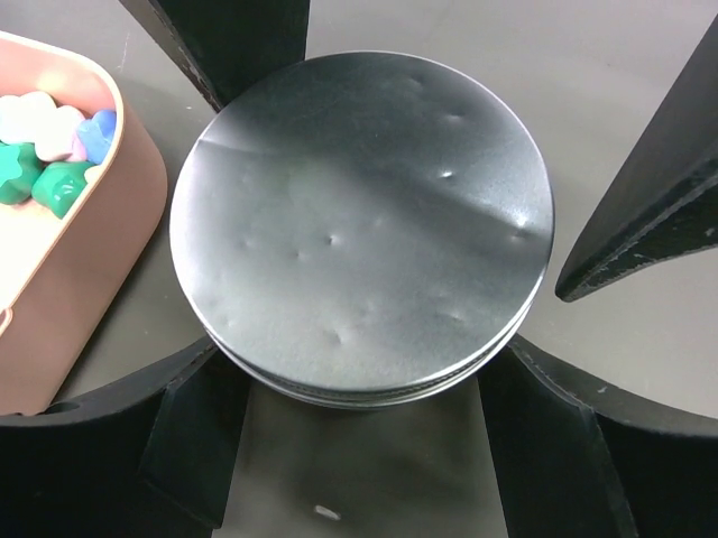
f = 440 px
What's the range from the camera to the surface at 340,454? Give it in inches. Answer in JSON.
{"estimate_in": 5.5}
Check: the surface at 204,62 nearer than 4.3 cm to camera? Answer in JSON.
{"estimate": false}
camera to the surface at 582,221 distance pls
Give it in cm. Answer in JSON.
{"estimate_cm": 16.7}
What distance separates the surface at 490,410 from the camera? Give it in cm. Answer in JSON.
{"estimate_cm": 12.6}
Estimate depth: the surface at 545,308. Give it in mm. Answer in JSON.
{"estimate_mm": 155}
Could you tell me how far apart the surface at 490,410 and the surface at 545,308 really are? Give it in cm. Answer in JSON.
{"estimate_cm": 4.8}
